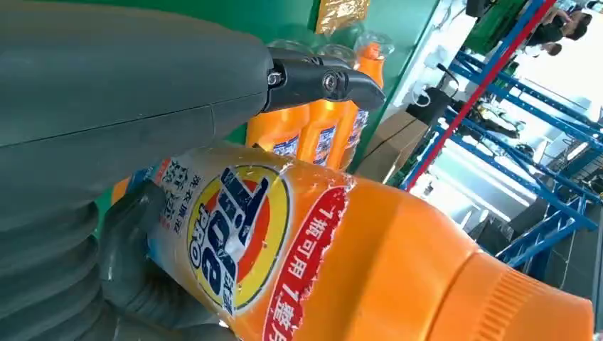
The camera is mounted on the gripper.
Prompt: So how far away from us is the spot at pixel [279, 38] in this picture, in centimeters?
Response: 35.2

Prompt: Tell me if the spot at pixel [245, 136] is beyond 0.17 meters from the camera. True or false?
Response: true

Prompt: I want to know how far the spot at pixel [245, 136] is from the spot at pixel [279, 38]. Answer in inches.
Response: 5.2

